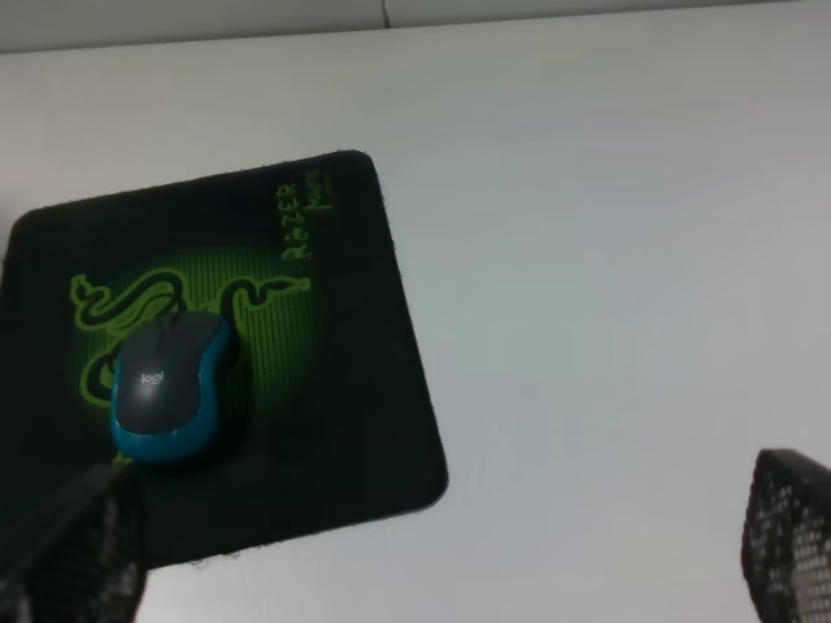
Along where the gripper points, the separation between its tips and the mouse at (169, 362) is 26.4 centimetres.
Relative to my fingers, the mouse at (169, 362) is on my left.
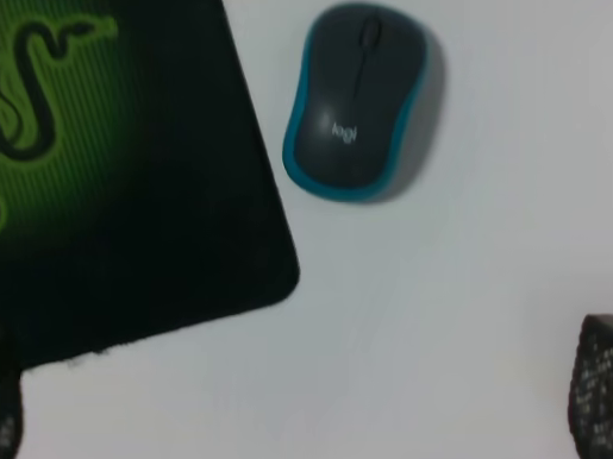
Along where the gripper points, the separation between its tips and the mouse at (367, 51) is 22.2 centimetres.
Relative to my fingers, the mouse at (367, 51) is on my right.
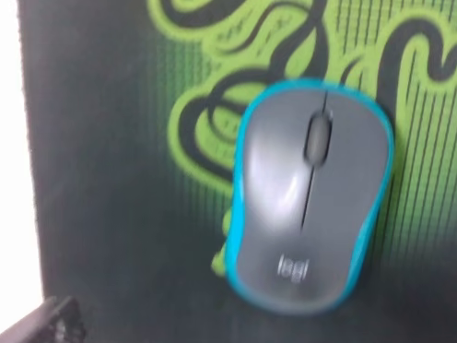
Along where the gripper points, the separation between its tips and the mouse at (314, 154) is 8.8 centimetres.
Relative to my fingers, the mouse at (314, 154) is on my right.
